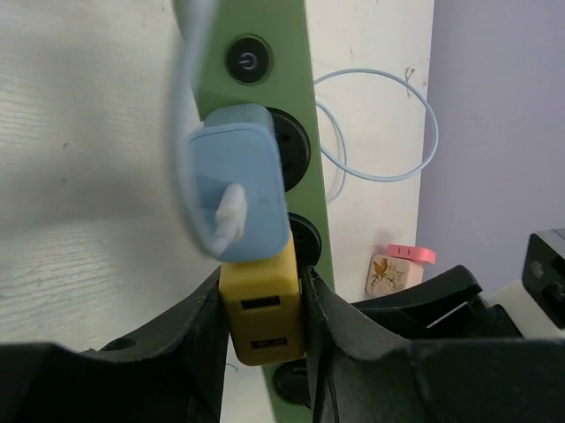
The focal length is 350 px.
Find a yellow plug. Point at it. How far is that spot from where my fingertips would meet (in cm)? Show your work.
Where the fingertips would meet: at (269, 271), depth ≈ 14.8 cm
Yellow plug: at (259, 291), depth ≈ 11.3 cm
Ahead = object depth - fingertip depth = 11.3 - 14.8 = -3.5 cm
Right of the fingertips ≈ -0.1 cm
Down from the fingertips ≈ 0.1 cm
Total distance = √(ahead² + right² + down²) = √((-3.5)² + (-0.1)² + 0.1²) = 3.5 cm
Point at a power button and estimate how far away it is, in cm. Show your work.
Location: (248, 61)
Opposite edges: (226, 60), (269, 60)
Apparent size = 269 - 226 = 43 px
Physical size ≈ 1.4 cm
Distance = focal length × physical size / apparent size = 350 × 1.4 / 43 = 11.4 cm
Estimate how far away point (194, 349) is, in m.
0.082
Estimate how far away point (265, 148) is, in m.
0.099
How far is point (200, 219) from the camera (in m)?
0.101
